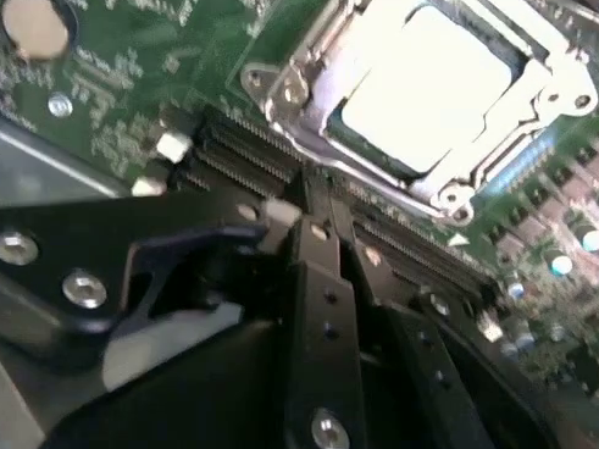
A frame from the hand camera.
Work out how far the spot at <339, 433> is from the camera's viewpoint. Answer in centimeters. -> The depth is 6.4 centimeters.
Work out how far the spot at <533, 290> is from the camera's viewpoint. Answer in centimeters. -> The depth is 21.1 centimeters.
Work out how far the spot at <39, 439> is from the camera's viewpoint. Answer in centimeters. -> The depth is 5.9 centimeters.
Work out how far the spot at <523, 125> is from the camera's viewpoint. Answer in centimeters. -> The depth is 16.4 centimeters.
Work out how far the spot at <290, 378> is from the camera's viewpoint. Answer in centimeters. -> The depth is 6.8 centimeters.
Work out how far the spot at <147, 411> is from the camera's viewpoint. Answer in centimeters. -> The depth is 6.0 centimeters.
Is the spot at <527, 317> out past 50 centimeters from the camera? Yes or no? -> No.
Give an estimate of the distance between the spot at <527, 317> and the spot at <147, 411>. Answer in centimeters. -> Approximately 20.2 centimeters.
